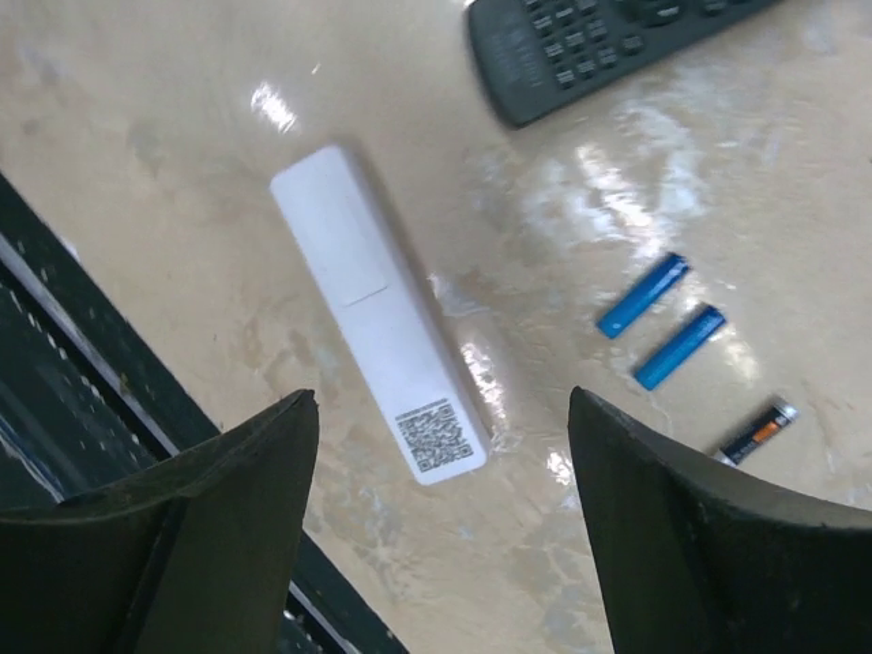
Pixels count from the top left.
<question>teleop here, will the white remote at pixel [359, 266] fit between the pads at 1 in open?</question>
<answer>no</answer>
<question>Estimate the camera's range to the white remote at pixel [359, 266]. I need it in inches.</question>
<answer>8.7 in</answer>
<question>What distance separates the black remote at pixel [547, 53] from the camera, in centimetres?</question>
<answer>18.8 cm</answer>
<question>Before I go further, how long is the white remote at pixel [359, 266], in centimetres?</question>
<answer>14.6 cm</answer>
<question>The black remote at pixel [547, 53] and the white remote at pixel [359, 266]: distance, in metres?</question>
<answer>0.106 m</answer>
